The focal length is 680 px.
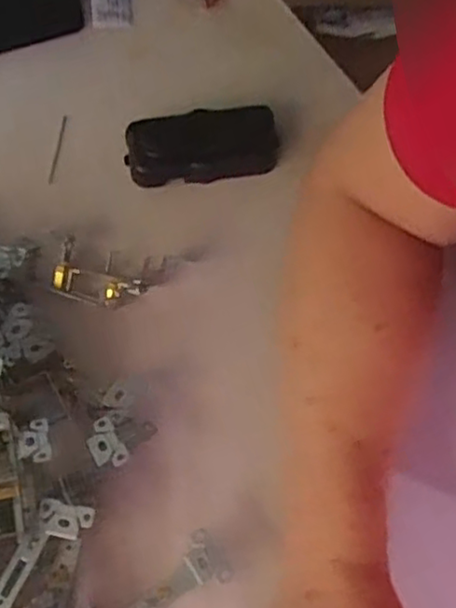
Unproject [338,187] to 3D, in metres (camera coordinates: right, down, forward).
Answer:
(0.064, -0.067, 0.404)

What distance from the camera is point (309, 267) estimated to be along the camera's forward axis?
1.294ft

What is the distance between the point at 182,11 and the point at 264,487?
1.259 feet

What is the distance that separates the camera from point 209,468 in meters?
0.428

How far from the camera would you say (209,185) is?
1.629 ft

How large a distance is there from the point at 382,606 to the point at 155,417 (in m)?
0.177

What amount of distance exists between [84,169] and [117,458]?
232 mm

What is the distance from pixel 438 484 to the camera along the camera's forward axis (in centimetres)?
41.1

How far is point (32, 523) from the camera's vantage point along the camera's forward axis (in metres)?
0.384

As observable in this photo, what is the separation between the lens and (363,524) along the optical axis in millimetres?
355

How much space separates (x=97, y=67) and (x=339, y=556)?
1.332 feet

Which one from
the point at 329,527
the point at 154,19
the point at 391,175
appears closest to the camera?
the point at 329,527

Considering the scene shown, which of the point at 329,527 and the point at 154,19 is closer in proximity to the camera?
the point at 329,527

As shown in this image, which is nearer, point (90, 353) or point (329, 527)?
point (329, 527)

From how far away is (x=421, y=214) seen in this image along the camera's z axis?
1.369 ft

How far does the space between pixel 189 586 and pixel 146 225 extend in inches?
9.62

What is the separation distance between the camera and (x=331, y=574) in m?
0.349

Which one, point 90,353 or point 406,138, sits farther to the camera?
point 90,353

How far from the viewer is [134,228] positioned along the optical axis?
49.0cm

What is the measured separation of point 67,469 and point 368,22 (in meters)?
0.823

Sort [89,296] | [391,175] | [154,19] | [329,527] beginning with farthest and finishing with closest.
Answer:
[154,19] > [89,296] > [391,175] > [329,527]

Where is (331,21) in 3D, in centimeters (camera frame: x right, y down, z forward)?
(14.4, -39.4, 98.5)

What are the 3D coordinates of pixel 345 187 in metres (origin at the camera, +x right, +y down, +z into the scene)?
(0.068, -0.067, 0.405)
